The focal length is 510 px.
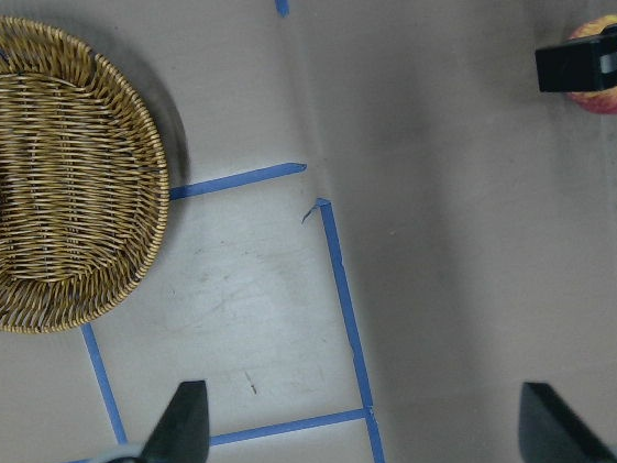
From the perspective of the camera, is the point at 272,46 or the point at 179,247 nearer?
the point at 272,46

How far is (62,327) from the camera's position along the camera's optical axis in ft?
1.357

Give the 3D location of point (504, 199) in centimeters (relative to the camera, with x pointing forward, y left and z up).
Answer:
(42.5, -16.4, 2.7)

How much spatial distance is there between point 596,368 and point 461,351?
0.124 meters

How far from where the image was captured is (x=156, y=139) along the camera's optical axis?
384mm

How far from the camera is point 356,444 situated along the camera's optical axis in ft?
1.550

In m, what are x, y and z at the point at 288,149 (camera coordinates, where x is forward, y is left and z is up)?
(0.420, 0.016, 0.068)

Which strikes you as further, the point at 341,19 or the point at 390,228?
the point at 390,228

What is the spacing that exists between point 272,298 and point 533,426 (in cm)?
32.4

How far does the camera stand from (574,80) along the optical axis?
0.292 metres

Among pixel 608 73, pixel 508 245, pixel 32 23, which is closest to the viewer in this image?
pixel 608 73

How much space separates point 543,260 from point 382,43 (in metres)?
0.228

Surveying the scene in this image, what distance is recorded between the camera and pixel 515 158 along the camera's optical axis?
0.419 meters

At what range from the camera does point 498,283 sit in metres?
0.440

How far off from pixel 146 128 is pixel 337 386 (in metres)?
0.275

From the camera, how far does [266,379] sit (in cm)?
46.1

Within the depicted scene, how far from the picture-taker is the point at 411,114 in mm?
413

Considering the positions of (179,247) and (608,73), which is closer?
(608,73)

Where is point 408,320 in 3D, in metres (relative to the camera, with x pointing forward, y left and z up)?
(0.448, -0.088, -0.078)

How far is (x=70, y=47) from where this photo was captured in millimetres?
370

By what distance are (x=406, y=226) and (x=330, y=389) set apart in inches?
6.46

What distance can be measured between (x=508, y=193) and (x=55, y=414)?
0.451m

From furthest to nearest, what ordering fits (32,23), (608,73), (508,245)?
(508,245) > (32,23) > (608,73)
